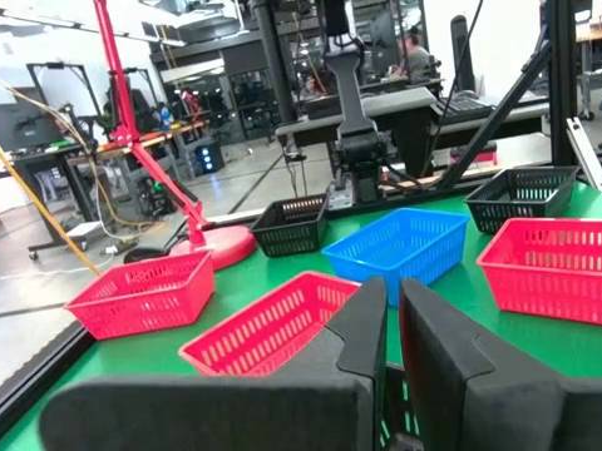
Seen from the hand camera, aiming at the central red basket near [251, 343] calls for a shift down.
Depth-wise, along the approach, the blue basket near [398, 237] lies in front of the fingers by 41.8 cm.
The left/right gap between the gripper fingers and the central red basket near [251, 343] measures 10.6 cm left.
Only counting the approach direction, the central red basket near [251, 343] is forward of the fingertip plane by 22.1 cm.
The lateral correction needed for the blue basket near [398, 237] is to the right.
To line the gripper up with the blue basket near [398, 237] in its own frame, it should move 4.9 cm right and 14.3 cm down.
